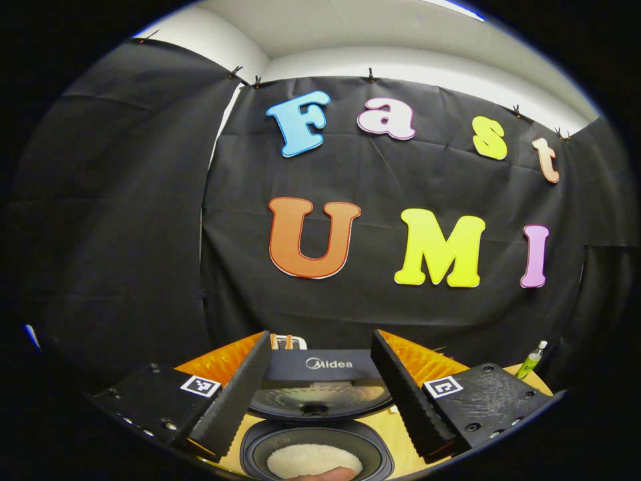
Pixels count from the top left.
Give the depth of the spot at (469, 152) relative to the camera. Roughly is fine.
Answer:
0.64m
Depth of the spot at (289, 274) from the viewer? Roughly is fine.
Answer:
0.72m
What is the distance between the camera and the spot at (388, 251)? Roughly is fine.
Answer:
0.71m
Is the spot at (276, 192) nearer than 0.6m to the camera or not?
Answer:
no
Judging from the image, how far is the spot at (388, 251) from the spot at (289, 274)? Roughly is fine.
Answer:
0.35m
